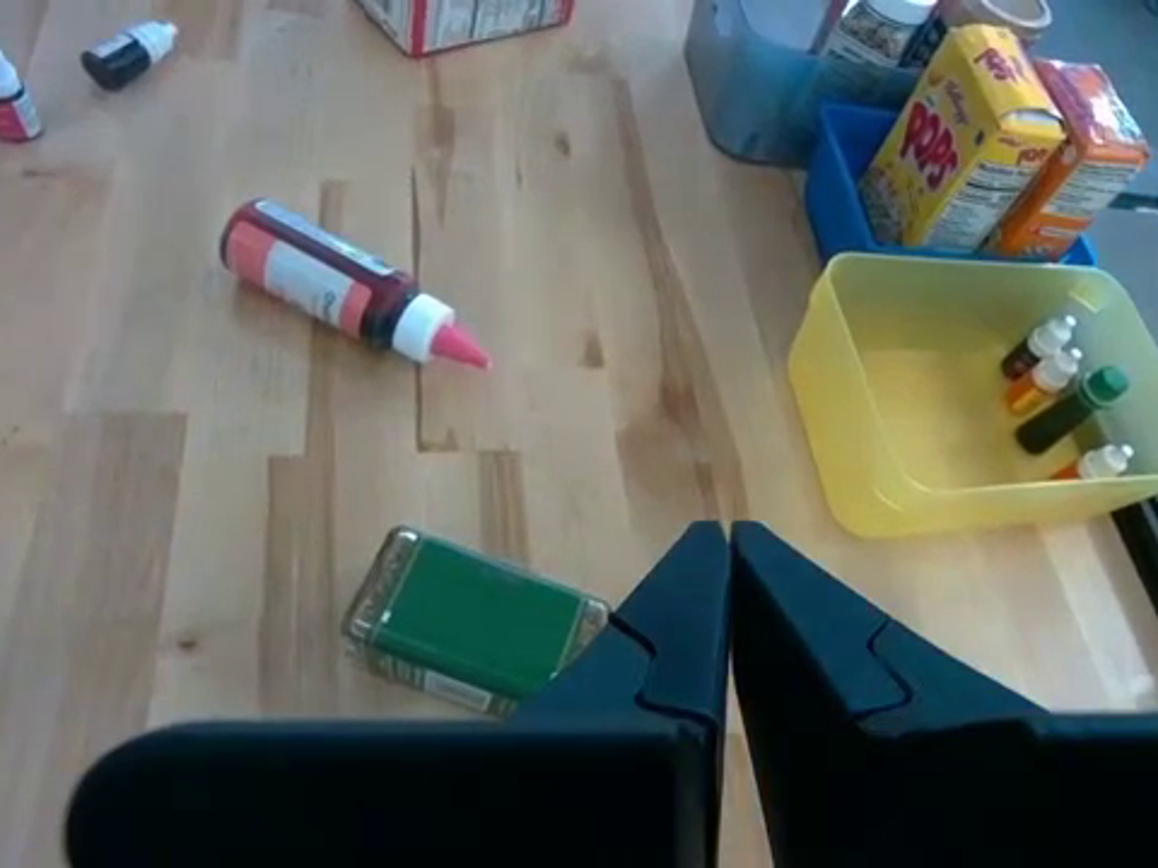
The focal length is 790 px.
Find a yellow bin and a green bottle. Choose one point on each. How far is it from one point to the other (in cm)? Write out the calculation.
Yellow bin: at (917, 321), depth ≈ 42.2 cm
Green bottle: at (1045, 430), depth ≈ 41.8 cm
Offset in the image plane ≈ 8.9 cm
Depth offset = 42.2 − 41.8 = 0.4 cm
Straight-line distance = √(offset in the image plane² + depth offset²) = √(8.9² + 0.4²) = 8.9 cm
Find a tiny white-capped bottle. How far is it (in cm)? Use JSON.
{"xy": [6, 104], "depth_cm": 33.7}
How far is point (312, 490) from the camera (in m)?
0.311
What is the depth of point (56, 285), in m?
0.323
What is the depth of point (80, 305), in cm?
32.2
